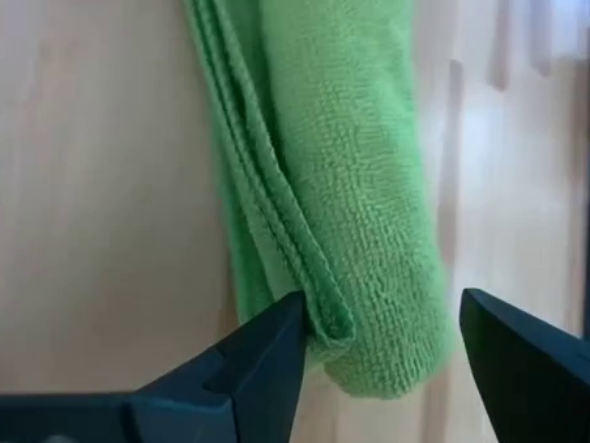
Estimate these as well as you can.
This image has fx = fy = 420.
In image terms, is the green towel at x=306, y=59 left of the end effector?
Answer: Yes.
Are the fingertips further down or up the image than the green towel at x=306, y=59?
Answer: Down.
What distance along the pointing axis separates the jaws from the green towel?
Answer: 33 millimeters.
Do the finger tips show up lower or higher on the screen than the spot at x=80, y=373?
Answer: Higher.
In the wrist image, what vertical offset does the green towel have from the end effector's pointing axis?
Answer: 61 millimeters up.
